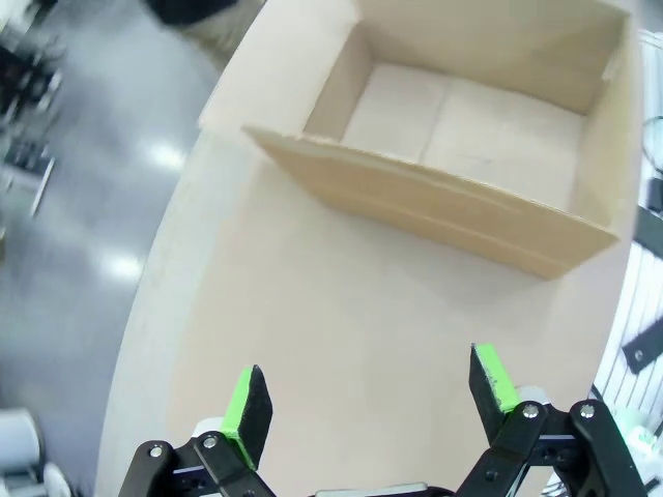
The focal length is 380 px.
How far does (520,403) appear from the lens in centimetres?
8.6

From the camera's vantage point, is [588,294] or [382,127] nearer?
[588,294]

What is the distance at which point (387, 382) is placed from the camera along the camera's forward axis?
1.543 feet

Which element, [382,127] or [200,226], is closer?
[382,127]

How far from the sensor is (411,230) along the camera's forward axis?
47.1 cm

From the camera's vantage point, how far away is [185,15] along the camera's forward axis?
91.8 centimetres

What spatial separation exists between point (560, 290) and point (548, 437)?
421 mm

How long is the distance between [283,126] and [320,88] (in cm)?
7.6

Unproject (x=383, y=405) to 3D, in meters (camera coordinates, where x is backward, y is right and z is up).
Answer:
(-0.466, 0.073, -0.203)

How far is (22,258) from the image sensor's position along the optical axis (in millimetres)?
2372

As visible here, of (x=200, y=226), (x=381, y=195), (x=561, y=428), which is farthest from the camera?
(x=200, y=226)

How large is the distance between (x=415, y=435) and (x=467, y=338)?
0.478ft

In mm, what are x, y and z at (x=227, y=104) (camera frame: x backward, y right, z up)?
(-402, -117, 172)

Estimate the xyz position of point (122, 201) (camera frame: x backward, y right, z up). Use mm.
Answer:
(-1982, -1219, 302)

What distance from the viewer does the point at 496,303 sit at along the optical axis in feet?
1.46

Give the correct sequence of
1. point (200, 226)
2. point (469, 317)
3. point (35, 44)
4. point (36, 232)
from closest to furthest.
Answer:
1. point (469, 317)
2. point (200, 226)
3. point (36, 232)
4. point (35, 44)

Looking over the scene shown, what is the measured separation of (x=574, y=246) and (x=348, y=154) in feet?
0.70

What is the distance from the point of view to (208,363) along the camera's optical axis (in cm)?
56.0

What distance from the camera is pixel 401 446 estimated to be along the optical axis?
448 millimetres

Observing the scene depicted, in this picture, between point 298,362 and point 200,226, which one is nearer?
point 298,362

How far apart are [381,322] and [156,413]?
0.44 meters

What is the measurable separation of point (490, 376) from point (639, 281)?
25.04 inches

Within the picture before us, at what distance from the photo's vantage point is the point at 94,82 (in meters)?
2.41
